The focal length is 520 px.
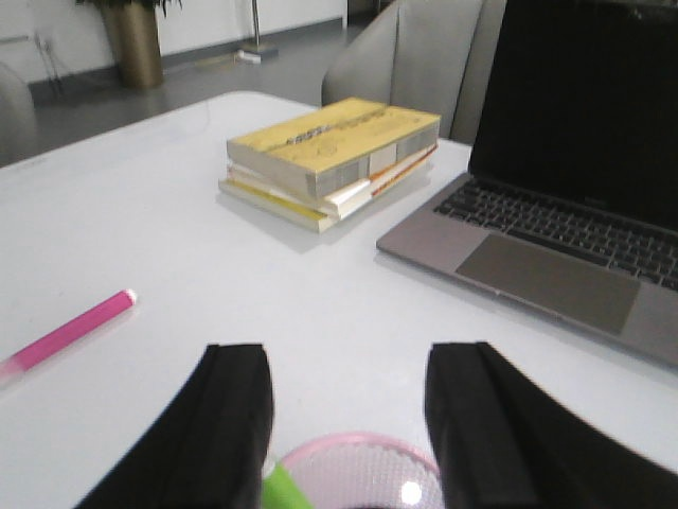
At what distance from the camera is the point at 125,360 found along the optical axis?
0.39 metres

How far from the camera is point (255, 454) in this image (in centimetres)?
8.9

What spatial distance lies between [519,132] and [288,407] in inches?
15.91

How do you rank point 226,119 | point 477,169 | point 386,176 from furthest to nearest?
point 226,119
point 477,169
point 386,176

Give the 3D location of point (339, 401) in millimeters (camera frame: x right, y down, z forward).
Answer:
(2, 109, 357)

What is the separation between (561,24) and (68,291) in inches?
20.86

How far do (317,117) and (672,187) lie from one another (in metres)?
0.39

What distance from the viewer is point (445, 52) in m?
0.98

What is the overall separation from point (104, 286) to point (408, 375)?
0.28 m

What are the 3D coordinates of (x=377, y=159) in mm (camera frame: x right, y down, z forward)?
(45, -88, 556)

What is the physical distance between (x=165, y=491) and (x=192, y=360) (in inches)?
13.11

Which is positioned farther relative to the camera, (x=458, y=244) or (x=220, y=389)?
(x=458, y=244)

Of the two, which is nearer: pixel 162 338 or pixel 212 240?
pixel 162 338

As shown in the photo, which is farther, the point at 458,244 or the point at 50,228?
the point at 50,228

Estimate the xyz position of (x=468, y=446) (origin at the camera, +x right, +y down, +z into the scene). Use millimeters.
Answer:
(21, 32, 82)

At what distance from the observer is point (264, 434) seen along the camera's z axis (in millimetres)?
100

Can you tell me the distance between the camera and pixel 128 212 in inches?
22.38

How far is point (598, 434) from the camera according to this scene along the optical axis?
0.255 feet

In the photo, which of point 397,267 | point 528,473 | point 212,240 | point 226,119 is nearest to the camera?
point 528,473

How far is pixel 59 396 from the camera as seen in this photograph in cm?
36.2

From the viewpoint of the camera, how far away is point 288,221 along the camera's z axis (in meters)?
0.55

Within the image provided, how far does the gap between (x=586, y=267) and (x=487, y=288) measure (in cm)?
10.0

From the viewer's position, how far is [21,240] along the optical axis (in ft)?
1.71
